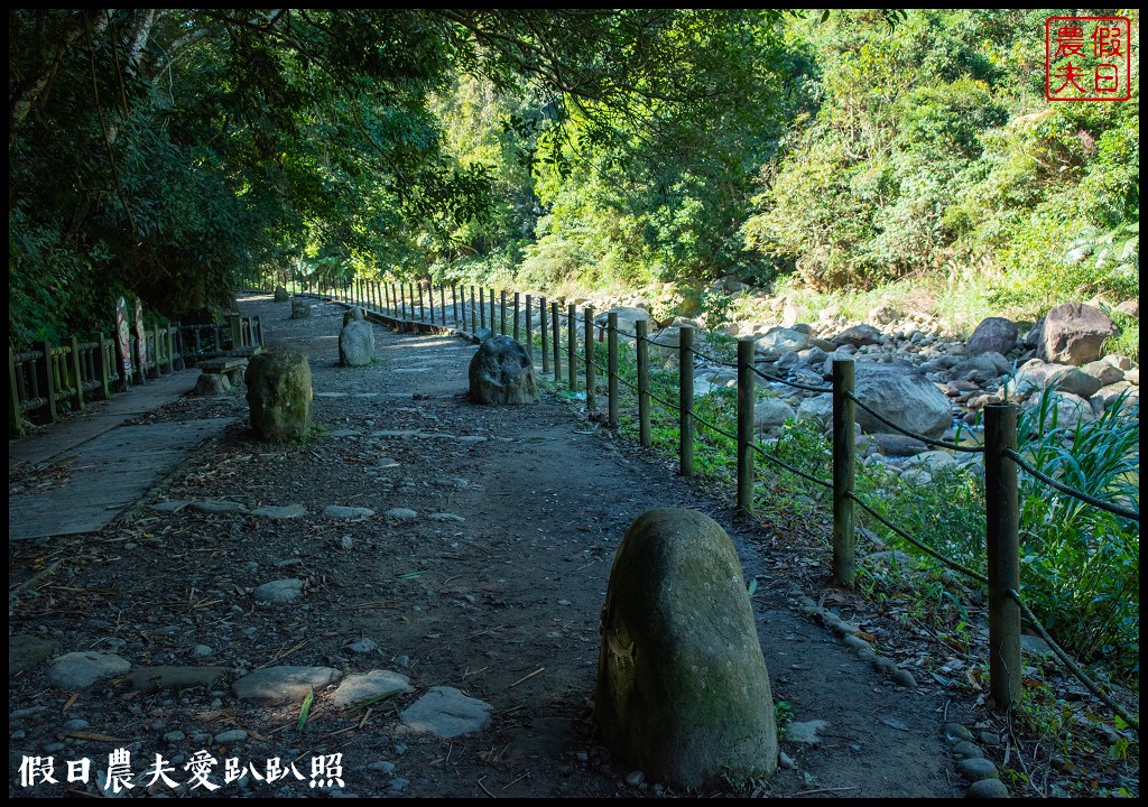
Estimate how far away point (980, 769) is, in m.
2.71
